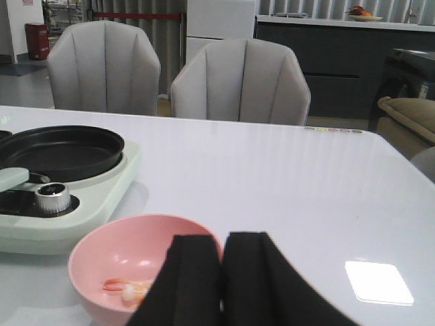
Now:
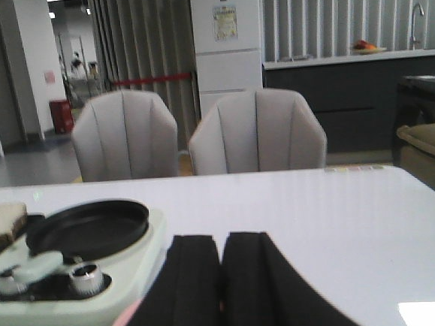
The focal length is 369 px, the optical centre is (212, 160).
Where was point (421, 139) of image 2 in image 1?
[399, 112]
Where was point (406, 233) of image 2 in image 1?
[374, 195]
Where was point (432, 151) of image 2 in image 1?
[408, 125]
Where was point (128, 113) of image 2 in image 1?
[109, 44]
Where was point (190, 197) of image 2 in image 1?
[167, 137]
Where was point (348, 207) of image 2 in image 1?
[322, 165]
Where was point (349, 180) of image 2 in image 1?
[327, 140]
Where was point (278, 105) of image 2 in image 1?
[267, 57]
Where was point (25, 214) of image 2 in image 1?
out of view
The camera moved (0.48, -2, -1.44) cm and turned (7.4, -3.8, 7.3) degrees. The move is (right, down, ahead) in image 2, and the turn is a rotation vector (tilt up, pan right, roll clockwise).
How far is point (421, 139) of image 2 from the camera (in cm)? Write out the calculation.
Match in image 1: (399, 112)
Lens distortion: small
Corrected for the turn = (399, 112) rotated by (-7.4, 3.8, -7.3) degrees = (423, 134)
Disparity in y = 134 - 139 = -5 px, too small to triangulate
Depth ≈ 147.6 cm
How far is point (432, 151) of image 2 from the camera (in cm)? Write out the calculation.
Match in image 1: (408, 125)
Lens distortion: small
Corrected for the turn = (408, 125) rotated by (-7.4, 3.8, -7.3) degrees = (435, 145)
Disparity in y = 145 - 151 = -6 px, too small to triangulate
Depth ≈ 139.2 cm
